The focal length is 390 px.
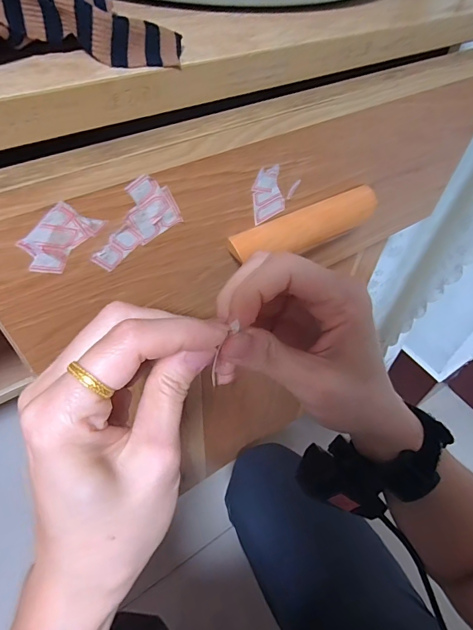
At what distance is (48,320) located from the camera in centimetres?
20.1

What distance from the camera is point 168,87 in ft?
0.549

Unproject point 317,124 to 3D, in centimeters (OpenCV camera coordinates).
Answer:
(4.6, -10.8, 22.1)

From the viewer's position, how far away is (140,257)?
20.8cm

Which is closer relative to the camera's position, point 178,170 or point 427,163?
point 178,170

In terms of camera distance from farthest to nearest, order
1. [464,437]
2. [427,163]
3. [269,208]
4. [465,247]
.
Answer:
[464,437], [465,247], [427,163], [269,208]

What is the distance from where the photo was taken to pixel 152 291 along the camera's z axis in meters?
0.234

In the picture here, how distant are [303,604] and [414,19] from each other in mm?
557

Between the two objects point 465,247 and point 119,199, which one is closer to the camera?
point 119,199

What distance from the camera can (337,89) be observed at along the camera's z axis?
0.218 meters

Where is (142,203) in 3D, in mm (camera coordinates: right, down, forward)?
(-44, -53, 184)

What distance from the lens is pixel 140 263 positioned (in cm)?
21.0

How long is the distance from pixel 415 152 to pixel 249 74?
179mm

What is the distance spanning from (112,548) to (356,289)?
0.154m

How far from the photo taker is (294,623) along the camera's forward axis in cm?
45.0

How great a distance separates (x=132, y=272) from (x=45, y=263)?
46 mm

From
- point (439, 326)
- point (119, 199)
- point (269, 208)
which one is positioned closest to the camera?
point (119, 199)

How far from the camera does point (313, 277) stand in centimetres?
18.2

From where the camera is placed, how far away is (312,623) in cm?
43.6

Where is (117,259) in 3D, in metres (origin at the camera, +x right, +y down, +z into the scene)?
(-0.061, -0.028, 0.199)

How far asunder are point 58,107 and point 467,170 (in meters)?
0.578

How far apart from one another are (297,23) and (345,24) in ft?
0.090

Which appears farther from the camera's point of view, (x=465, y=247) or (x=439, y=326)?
(x=439, y=326)
